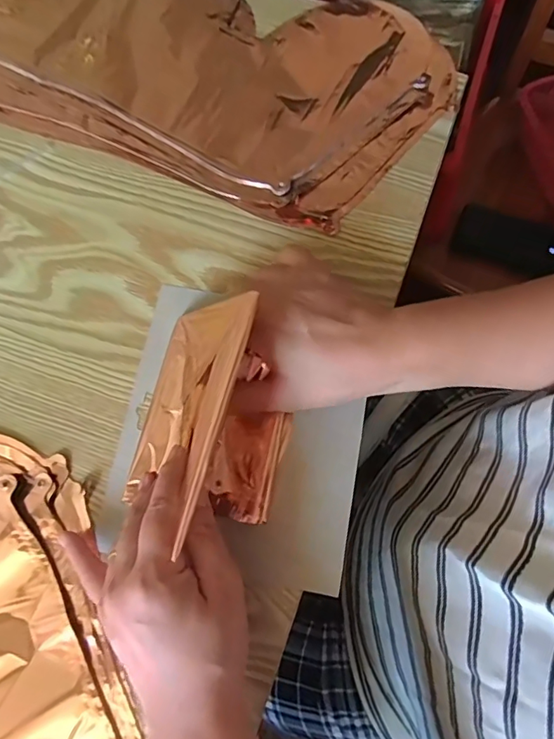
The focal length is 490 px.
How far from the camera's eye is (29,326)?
380mm

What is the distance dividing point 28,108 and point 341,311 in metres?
0.34

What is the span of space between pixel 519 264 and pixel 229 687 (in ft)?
2.26

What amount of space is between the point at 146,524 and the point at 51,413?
0.14 meters

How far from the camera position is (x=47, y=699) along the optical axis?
30.4 cm

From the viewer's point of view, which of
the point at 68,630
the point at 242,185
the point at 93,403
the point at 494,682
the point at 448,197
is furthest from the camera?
the point at 448,197

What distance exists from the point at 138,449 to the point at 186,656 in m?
0.14

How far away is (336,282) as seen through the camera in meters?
0.32

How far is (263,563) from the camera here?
0.31 metres

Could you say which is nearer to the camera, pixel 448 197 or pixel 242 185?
pixel 242 185

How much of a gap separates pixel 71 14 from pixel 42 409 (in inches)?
14.01

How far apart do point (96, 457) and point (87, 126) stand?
0.28 metres

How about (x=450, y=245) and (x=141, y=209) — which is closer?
(x=141, y=209)

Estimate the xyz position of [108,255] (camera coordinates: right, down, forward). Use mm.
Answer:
(-130, -88, 393)

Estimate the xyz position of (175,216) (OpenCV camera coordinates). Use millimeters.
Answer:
(-80, -121, 400)

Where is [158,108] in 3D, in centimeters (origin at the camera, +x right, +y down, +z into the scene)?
(-9.7, -21.8, 42.1)

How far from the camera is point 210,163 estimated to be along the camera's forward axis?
0.41 metres

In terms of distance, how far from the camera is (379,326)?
0.997 feet

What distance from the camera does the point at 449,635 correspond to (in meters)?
0.29

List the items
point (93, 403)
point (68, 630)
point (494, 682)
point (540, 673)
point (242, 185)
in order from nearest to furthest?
point (540, 673)
point (494, 682)
point (68, 630)
point (93, 403)
point (242, 185)

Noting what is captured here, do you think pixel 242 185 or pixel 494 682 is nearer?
pixel 494 682

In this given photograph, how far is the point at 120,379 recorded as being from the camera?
1.190 ft

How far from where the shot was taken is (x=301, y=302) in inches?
11.92
